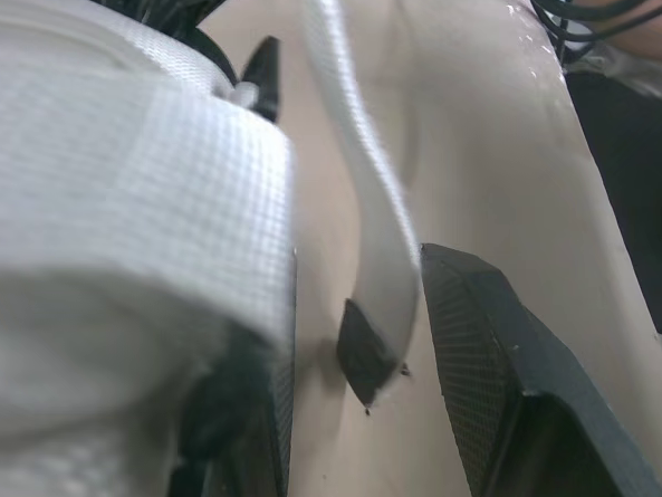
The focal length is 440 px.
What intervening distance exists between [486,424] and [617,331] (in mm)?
118

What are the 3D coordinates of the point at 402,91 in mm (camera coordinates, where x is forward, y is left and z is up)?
(197, -32, 70)

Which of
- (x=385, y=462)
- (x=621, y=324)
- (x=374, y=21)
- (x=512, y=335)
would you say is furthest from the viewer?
(x=374, y=21)

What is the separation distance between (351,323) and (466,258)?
31mm

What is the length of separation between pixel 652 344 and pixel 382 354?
12.4 cm

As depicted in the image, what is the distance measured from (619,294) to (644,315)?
0.45 inches

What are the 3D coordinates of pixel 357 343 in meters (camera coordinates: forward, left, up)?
(0.099, -0.006, -0.021)

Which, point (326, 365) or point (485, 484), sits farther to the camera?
point (326, 365)

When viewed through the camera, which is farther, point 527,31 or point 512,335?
point 527,31

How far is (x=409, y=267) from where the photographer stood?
0.303 feet

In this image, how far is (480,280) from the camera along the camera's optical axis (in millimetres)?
74

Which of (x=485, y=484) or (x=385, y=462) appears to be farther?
(x=385, y=462)

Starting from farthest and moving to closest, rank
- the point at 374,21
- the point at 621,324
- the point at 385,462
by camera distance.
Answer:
1. the point at 374,21
2. the point at 621,324
3. the point at 385,462

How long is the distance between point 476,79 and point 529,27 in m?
0.10

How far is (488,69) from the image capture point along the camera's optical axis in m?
0.24

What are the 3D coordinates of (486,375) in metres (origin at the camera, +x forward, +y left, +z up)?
(0.065, -0.023, -0.019)

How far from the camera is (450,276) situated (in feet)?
0.26

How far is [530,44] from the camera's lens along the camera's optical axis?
27.7 cm

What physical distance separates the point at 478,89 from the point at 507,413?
0.649 feet

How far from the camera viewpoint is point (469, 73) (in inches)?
9.03

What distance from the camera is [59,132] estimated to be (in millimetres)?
62

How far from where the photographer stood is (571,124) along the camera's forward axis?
23.4 centimetres

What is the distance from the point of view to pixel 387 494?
0.10 meters
